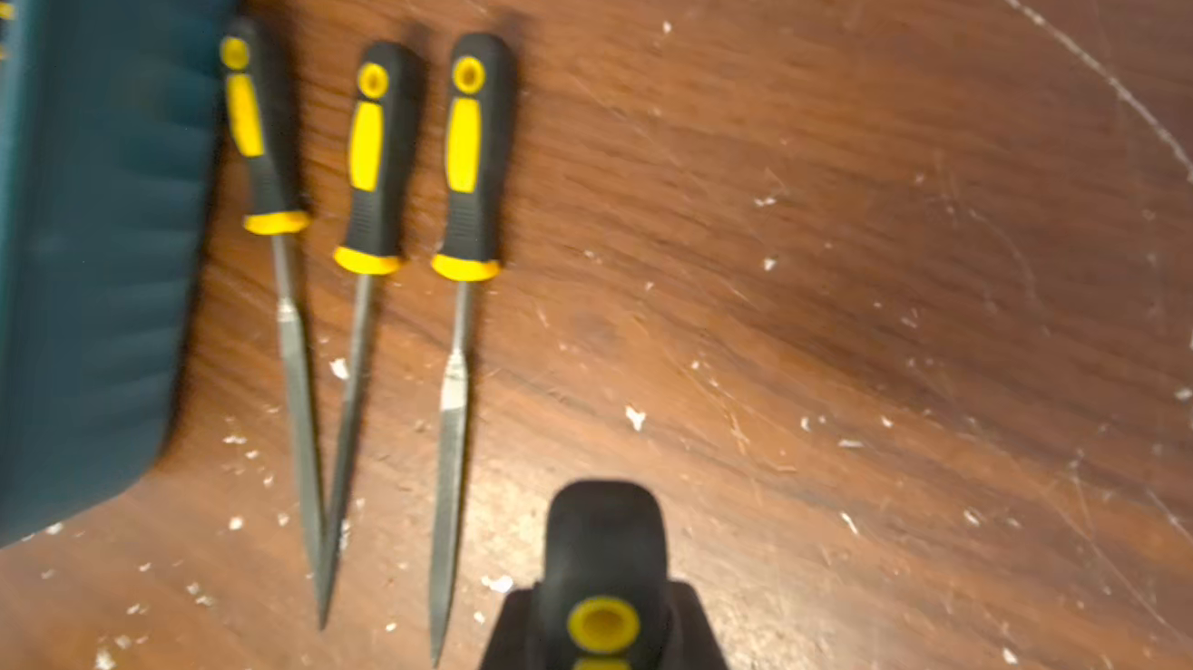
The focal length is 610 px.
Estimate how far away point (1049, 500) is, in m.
0.136
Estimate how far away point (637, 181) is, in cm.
16.4
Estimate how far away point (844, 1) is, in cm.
14.7
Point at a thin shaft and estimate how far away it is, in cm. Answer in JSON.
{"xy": [367, 279], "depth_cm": 18.8}
